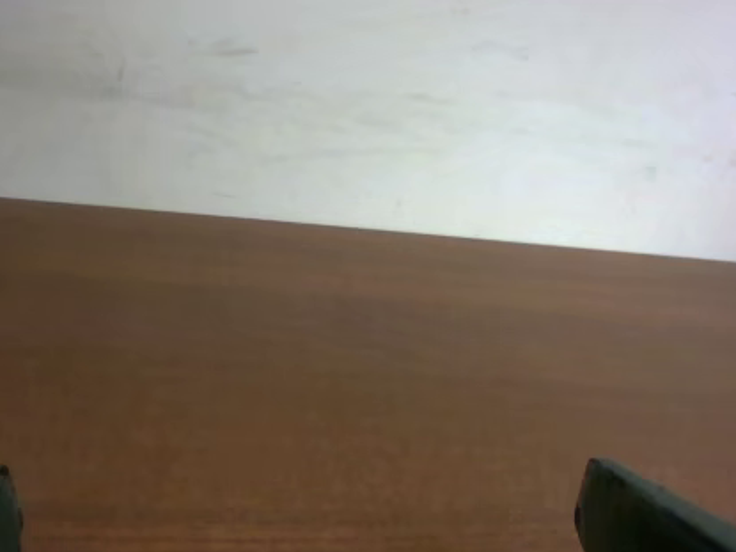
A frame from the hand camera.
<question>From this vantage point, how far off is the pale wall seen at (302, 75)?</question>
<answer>about 56.3 cm</answer>
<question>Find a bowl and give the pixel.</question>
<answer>no bowl visible</answer>
